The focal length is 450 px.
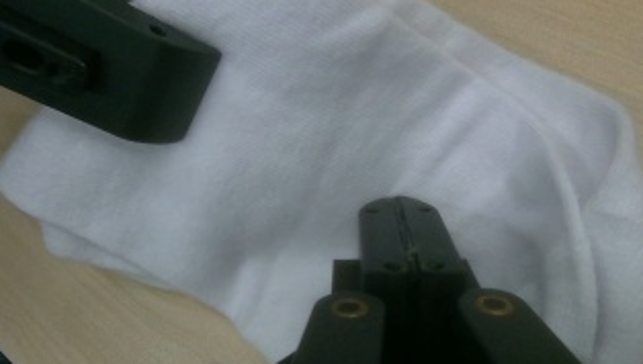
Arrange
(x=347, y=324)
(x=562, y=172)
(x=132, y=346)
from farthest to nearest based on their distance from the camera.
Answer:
(x=132, y=346), (x=562, y=172), (x=347, y=324)

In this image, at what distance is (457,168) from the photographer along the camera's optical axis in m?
0.097

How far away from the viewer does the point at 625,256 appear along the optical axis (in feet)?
0.263

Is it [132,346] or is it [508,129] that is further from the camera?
[132,346]

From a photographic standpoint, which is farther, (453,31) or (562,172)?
(453,31)

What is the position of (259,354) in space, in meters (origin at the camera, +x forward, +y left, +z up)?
(0.108, 0.015, -0.042)

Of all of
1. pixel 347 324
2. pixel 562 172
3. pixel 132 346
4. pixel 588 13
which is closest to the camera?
pixel 347 324

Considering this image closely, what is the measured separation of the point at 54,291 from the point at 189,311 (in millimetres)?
53

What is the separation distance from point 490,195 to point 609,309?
0.103 ft

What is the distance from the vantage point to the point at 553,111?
92 millimetres

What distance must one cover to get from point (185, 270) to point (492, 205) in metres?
0.088

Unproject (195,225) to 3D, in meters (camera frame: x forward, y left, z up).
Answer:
(0.129, 0.036, -0.013)

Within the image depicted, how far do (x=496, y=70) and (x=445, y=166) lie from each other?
0.089 ft

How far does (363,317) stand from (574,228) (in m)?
0.048

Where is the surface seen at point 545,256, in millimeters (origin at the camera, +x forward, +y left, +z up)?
(87, -46, -15)

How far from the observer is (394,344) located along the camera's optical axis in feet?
0.238

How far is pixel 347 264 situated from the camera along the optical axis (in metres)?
0.084

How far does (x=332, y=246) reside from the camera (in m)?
0.112

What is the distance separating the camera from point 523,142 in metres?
0.089

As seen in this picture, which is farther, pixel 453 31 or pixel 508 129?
pixel 453 31

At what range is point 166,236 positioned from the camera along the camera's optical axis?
131 millimetres

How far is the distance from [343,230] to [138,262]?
6.5 centimetres

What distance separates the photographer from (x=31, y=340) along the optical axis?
0.153 meters
